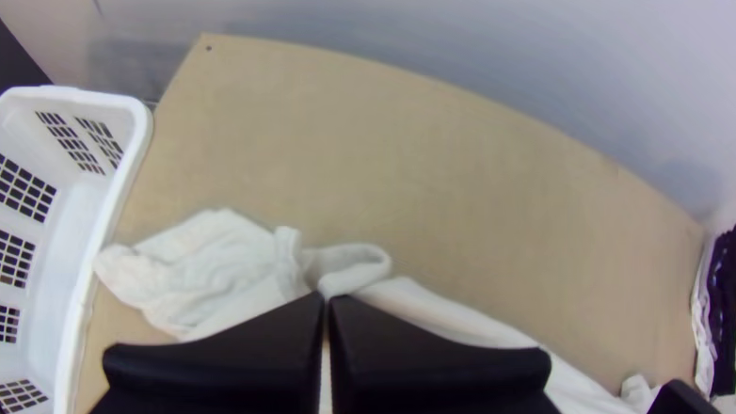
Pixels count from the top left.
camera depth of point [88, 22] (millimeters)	434
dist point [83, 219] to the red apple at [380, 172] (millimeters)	red apple not found
